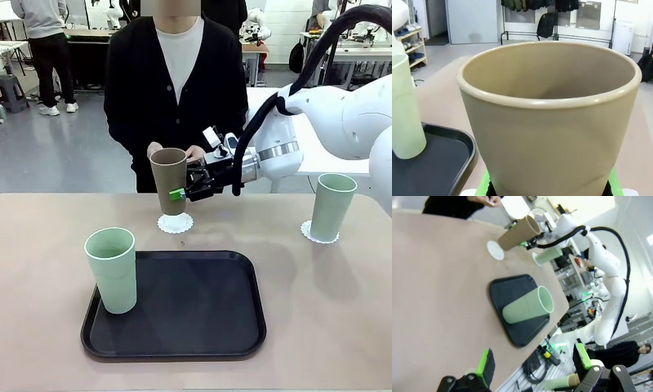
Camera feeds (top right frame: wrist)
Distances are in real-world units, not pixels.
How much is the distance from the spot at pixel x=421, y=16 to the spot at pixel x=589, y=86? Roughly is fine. Straight-line distance, the spot at pixel x=421, y=16 to the spot at pixel x=589, y=86: 5.2 metres.
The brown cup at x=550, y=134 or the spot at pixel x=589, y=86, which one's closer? From the camera's viewpoint, the closer of the spot at pixel x=589, y=86 and the brown cup at x=550, y=134 is the brown cup at x=550, y=134.
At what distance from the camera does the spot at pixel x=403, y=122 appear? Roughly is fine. From the viewpoint of this photo, the spot at pixel x=403, y=122 is 0.3 metres away.
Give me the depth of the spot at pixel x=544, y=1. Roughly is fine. The camera sees the spot at pixel x=544, y=1 at a depth of 3.3 metres.
